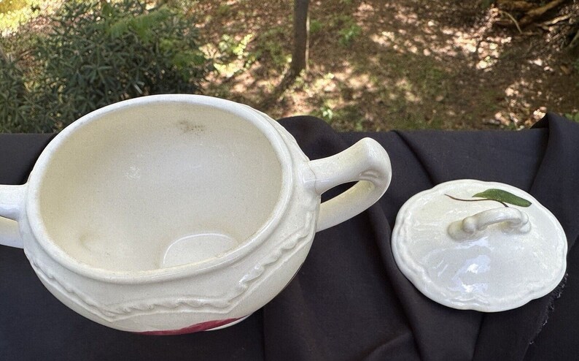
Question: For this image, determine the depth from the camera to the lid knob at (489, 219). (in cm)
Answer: Approximately 29.6cm

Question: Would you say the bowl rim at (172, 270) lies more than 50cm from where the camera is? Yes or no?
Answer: No

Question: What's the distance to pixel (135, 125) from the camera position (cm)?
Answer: Approximately 31.2cm

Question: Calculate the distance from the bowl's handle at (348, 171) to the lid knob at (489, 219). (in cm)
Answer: Approximately 8.1cm

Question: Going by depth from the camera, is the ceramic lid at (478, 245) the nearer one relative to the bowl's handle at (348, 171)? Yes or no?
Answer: No

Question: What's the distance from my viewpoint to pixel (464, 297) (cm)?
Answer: Approximately 31.4cm

